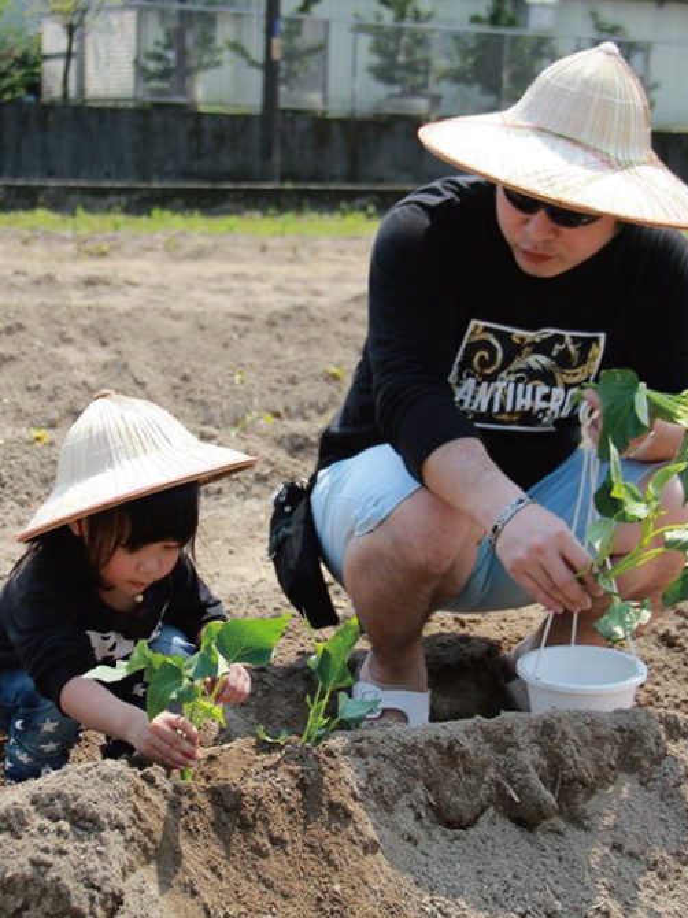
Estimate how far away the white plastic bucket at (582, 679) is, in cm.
307.2
